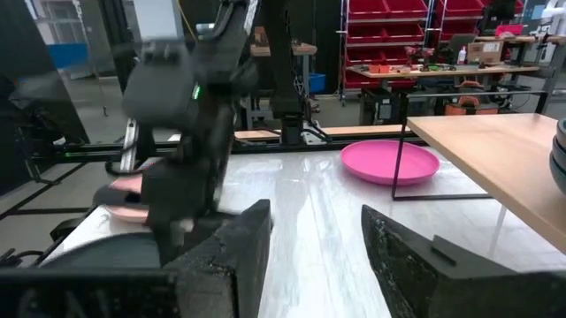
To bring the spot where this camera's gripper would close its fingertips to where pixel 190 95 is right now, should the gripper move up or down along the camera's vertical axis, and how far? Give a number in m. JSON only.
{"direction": "up", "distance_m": 0.073}

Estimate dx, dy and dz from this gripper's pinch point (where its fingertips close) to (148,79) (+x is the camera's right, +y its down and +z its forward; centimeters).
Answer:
(-12.4, -8.5, 12.8)

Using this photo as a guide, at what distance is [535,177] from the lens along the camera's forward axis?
0.252 meters

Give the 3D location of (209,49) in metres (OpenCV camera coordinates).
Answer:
(-0.085, -0.125, 0.323)

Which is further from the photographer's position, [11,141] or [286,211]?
[11,141]

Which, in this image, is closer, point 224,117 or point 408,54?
point 224,117

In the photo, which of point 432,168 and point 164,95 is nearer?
point 164,95

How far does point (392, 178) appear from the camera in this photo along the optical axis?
51.2cm

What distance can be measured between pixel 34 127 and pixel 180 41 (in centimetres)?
61.9

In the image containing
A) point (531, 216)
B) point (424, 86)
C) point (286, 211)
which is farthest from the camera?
point (424, 86)

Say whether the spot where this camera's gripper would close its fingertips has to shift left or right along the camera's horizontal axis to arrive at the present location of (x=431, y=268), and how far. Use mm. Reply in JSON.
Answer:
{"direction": "right", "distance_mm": 21}

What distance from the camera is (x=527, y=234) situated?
1.314ft

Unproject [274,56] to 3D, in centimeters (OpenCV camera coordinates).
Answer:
(-1.9, -20.9, 57.9)

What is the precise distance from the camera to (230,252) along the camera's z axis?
66 millimetres

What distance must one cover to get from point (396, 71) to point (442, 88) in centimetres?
47.0

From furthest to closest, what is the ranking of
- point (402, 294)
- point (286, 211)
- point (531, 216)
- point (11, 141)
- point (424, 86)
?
1. point (424, 86)
2. point (11, 141)
3. point (286, 211)
4. point (531, 216)
5. point (402, 294)

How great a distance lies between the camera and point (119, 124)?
342.4 centimetres

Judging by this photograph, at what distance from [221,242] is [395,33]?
4280 millimetres

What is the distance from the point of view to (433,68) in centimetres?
277.9

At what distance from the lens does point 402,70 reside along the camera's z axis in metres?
2.785

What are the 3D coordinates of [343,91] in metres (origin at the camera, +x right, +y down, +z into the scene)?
(0.776, -0.891, 3.711)

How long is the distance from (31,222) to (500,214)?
251.1 centimetres

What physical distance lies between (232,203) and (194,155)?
0.819 feet

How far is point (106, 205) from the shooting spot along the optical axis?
28.5cm

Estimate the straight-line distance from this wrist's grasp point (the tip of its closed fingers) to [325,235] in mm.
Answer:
325

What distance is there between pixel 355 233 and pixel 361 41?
3700 millimetres

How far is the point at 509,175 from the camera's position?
0.847 ft
